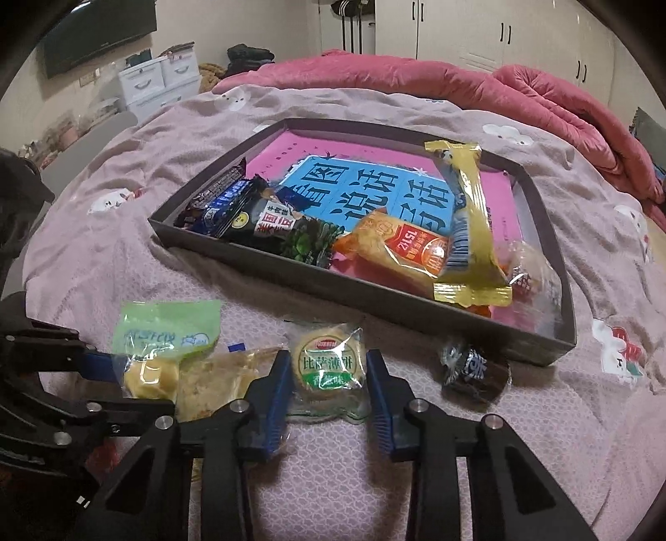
[request] Where along the depth axis is the spot at (490,363), counting from the camera?
[A] 47 mm
[B] 216 mm
[C] 101 mm
[reply] [C] 101 mm
[request] What's the depth to the spot at (406,428)?
[A] 70 mm
[B] 35 mm
[reply] [A] 70 mm
[request] The spot at (284,94) is how far from the camera?
[A] 374 mm
[B] 619 mm
[C] 226 mm
[D] 136 mm
[reply] [A] 374 mm
[request] Let me know the depth of the spot at (284,223).
[A] 94 mm
[B] 136 mm
[reply] [B] 136 mm
[request] How far does the spot at (174,396) lie from the point of view of this shot?
[A] 106 mm
[B] 175 mm
[reply] [A] 106 mm
